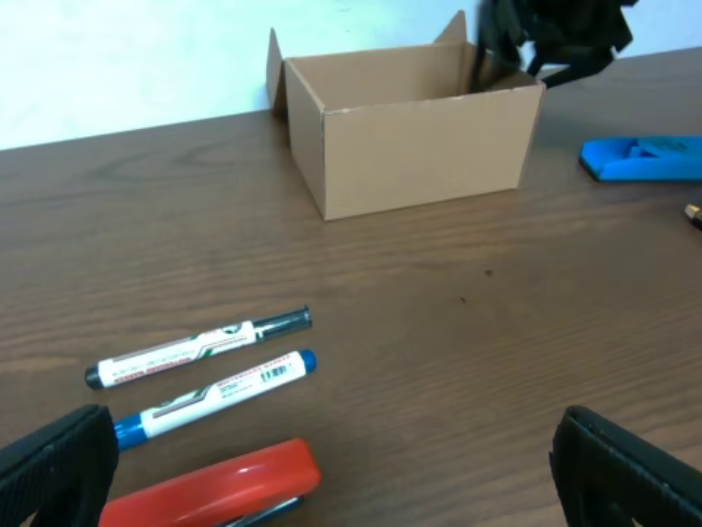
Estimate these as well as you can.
Between point (x=622, y=401) and point (x=271, y=305), the lens is nearest to point (x=622, y=401).
In camera coordinates, point (x=547, y=451) has a depth of 254 millimeters.
The range from the camera to point (x=691, y=252) is 387 millimeters.
The segment joining point (x=285, y=207) and point (x=622, y=401) has a length of 293 millimeters.
